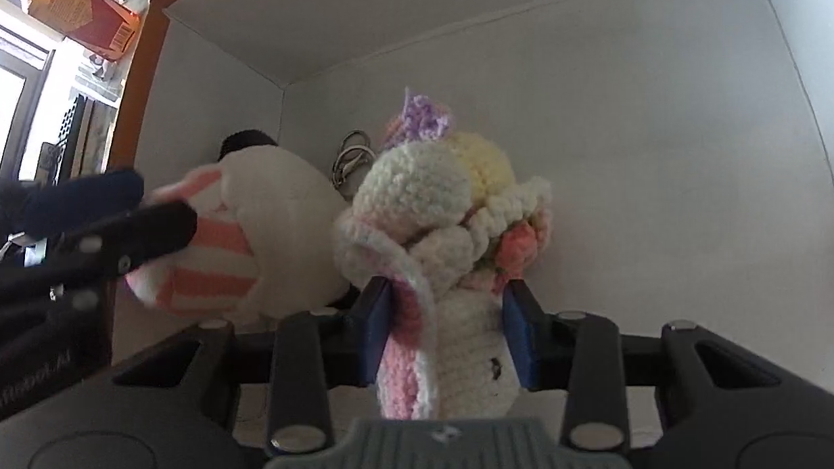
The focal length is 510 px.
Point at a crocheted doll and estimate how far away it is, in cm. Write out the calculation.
Location: (441, 217)
Edges: (334, 242), (514, 278)
Size in the image = sqrt((514 - 334)^2 + (278 - 242)^2) = 184 px
Physical size: about 5.3 cm
Distance = focal length * physical size / size in the image = 510 * 5.3 / 184 = 14.7 cm
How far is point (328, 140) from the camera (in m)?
0.28
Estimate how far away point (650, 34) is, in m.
0.22
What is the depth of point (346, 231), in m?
0.14
